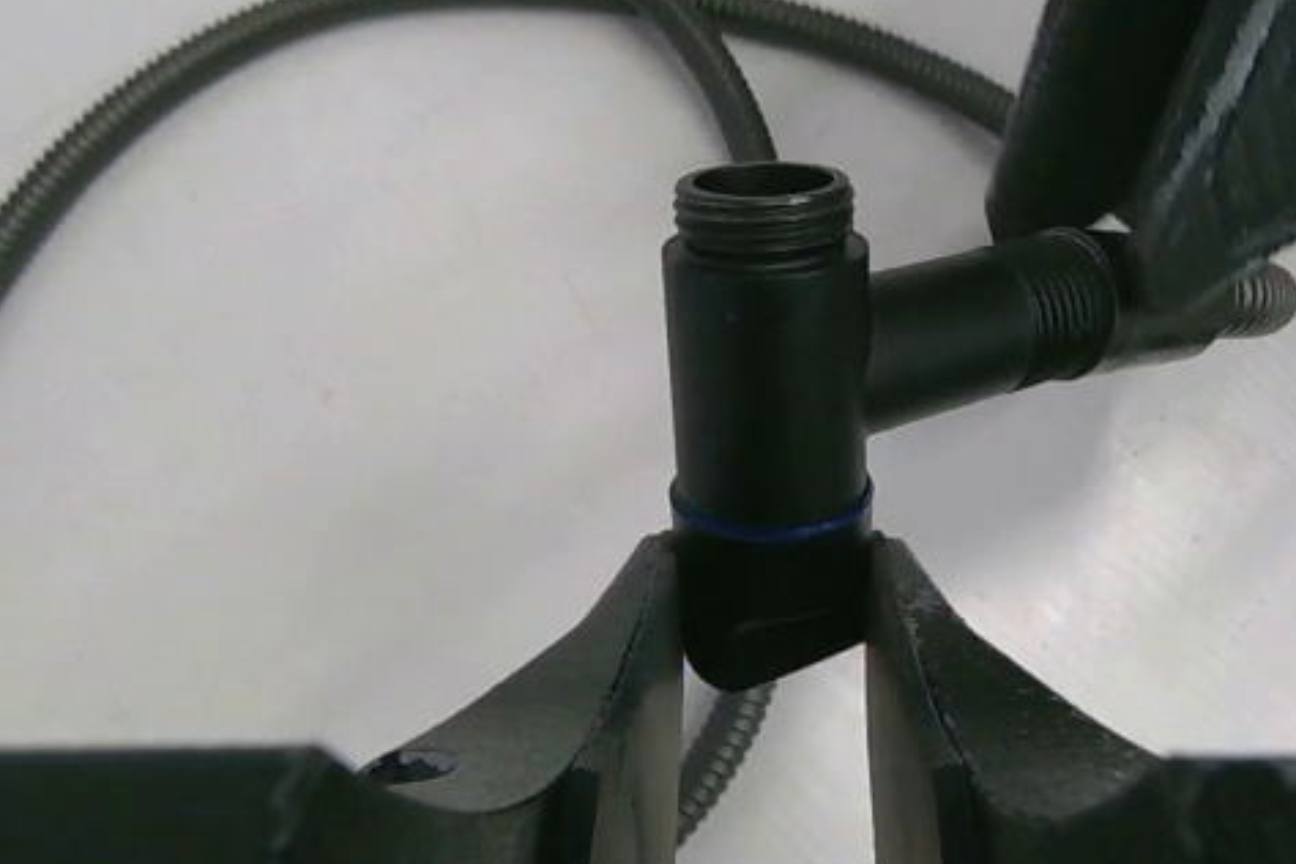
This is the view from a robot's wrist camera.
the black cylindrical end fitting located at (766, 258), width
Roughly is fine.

about 2 cm

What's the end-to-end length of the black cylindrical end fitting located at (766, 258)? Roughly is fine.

about 6 cm

